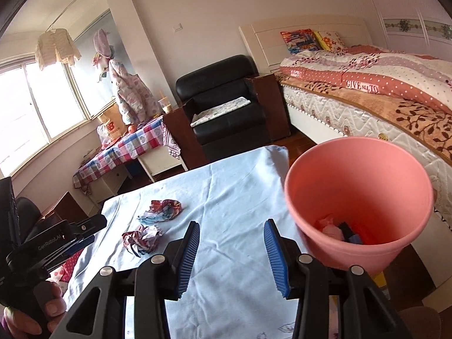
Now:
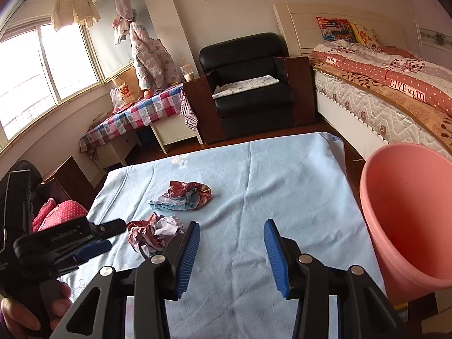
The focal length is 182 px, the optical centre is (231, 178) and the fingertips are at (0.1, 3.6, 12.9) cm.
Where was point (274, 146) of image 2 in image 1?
[229, 163]
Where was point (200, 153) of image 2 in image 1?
[174, 177]
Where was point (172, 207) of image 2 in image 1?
[153, 219]
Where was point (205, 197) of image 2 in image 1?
[177, 209]
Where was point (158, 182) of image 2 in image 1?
[144, 204]
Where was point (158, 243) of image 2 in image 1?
[144, 243]
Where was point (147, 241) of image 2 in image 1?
[135, 241]
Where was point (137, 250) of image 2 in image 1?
[130, 250]
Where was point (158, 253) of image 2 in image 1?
[145, 251]
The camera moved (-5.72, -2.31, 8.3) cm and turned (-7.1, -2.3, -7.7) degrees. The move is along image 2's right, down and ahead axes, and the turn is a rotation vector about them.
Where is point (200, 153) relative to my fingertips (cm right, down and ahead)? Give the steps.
In image 1: (174, 177)
Lens distortion: too large to triangulate
Estimated depth ≈ 35.3 cm
Right of the camera ≈ -6.1 cm
Down from the camera ≈ -5.0 cm
Offset = (right, down, depth) − fingertips = (-6.1, -5.0, 35.3) − (0.1, 3.6, 12.9) = (-6.2, -8.6, 22.4) cm
Between the fingers? no
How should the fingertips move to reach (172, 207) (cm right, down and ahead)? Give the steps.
In image 1: (153, 219)
Lens distortion: too large to triangulate
Estimated depth ≈ 25.3 cm
Right of the camera ≈ -8.6 cm
Down from the camera ≈ 4.2 cm
Offset = (right, down, depth) − fingertips = (-8.6, 4.2, 25.3) − (0.1, 3.6, 12.9) = (-8.7, 0.6, 12.4) cm
Between the fingers? no
